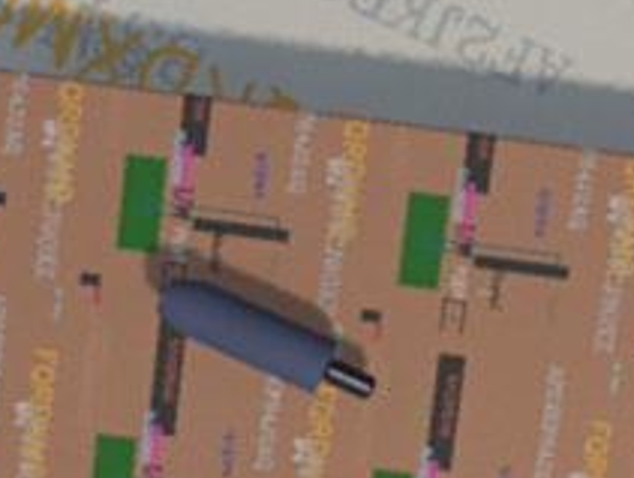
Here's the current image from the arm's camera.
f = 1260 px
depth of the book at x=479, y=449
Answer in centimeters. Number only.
26.9
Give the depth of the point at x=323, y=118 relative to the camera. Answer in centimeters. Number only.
27.1
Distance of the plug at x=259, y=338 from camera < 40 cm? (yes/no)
yes
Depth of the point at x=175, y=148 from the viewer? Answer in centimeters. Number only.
27.4
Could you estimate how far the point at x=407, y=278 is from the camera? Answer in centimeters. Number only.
27.0
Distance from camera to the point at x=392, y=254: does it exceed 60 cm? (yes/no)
no
